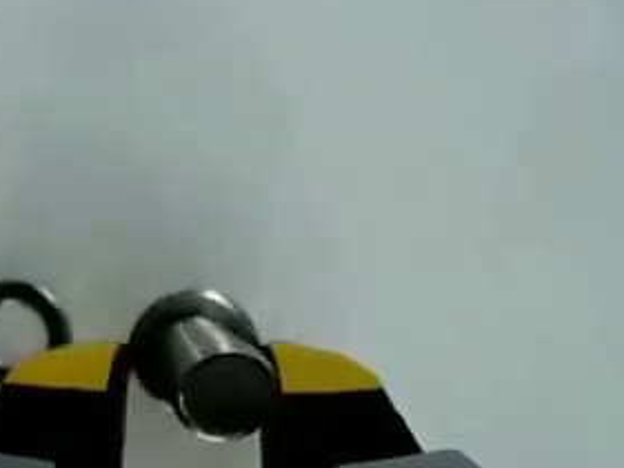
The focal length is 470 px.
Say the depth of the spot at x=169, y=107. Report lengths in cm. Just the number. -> 14.3
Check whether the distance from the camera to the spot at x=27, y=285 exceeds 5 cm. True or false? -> True.
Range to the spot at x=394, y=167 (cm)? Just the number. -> 16.8
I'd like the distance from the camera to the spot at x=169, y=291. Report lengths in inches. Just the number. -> 5.4
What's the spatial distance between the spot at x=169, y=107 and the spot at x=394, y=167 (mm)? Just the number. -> 82
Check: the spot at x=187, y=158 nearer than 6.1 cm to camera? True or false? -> False.
